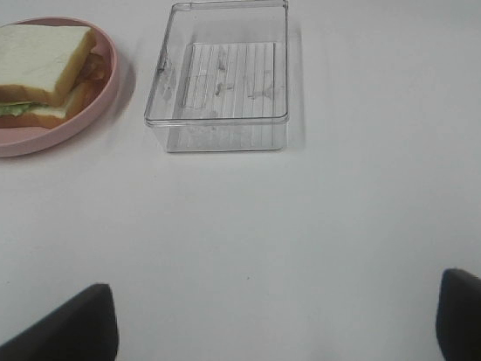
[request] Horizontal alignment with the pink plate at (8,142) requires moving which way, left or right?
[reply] Left.
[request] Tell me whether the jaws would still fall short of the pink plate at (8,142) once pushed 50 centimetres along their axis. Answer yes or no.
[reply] No.
